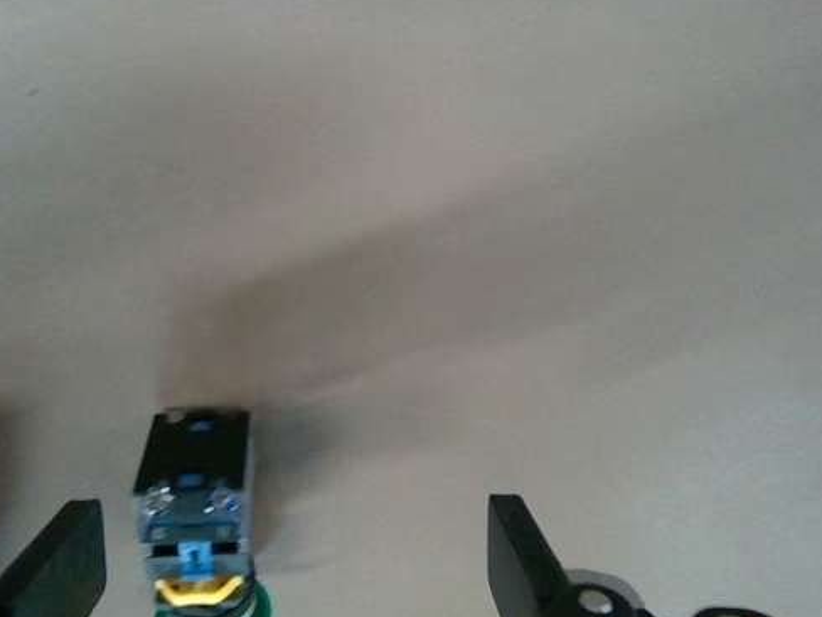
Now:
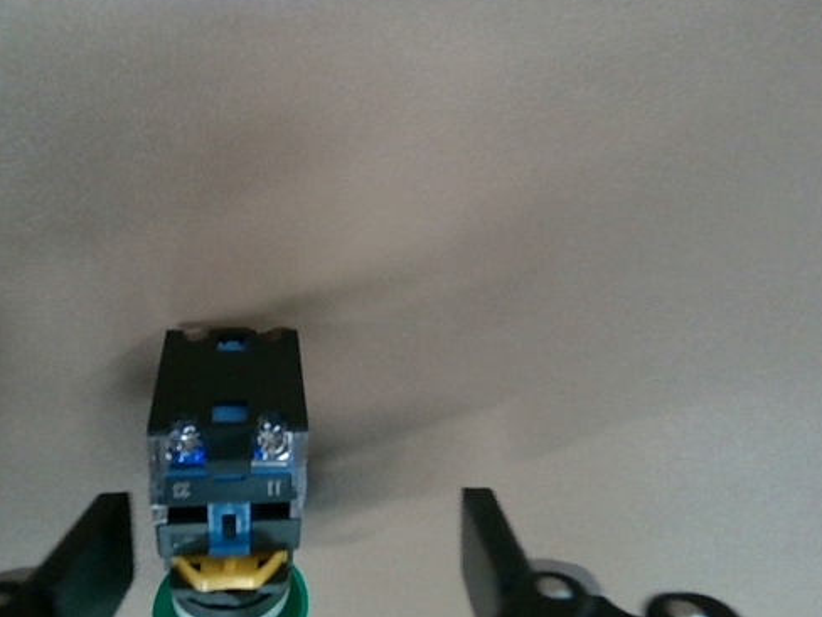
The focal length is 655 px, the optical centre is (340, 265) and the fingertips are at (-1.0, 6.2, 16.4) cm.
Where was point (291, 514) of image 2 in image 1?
[239, 550]
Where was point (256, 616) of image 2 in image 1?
out of view
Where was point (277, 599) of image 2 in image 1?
[243, 610]
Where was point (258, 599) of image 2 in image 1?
[226, 611]
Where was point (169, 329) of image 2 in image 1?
[156, 413]
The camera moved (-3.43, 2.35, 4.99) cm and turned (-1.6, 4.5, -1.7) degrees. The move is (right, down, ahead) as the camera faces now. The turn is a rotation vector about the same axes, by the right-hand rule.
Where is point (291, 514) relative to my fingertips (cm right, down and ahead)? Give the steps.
In image 1: (239, 550)
Lens distortion: small
Without the rotation = (239, 550) rotated by (1.6, -4.5, 1.7) degrees = (179, 529)
Disparity in x = 179 - 291 = -112 px
Pixels from centre = 179 - 340 = -161 px
Depth = (focal length * move right - pixels from centre * move ahead) / disparity = (655 * (-3.43) - (-161) * 4.99) / (-112) = (-2246.65 - (-803.39)) / (-112) = -1443.26 / (-112) = 12.9 cm
Right of the camera = (x - centre x) * depth / focal length = (291 - 340) * 12.9 / 655 = -1.0 cm
Down from the camera = (y - centre y) * depth / focal length = (514 - 265) * 12.9 / 655 = 4.9 cm
Offset = (right, down, depth) - fingertips = (-1.0, 4.9, 12.9) - (-1.0, 6.2, 16.4) = (0.0, -1.3, -3.5) cm
If I closed now, would that point be between the fingertips? maybe
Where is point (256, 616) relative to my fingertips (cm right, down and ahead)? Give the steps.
In image 1: out of view, so can't triangulate
Depth by eye ≈ 14.6 cm
Right of the camera = (x - centre x) * depth / focal length = (256 - 340) * 14.6 / 655 = -1.9 cm
Down from the camera = (y - centre y) * depth / focal length = (616 - 265) * 14.6 / 655 = 7.8 cm
Offset = (right, down, depth) - fingertips = (-1.9, 7.8, 14.6) - (-1.0, 6.2, 16.4) = (-0.9, 1.6, -1.8) cm
If I closed now, would that point be between the fingertips? maybe
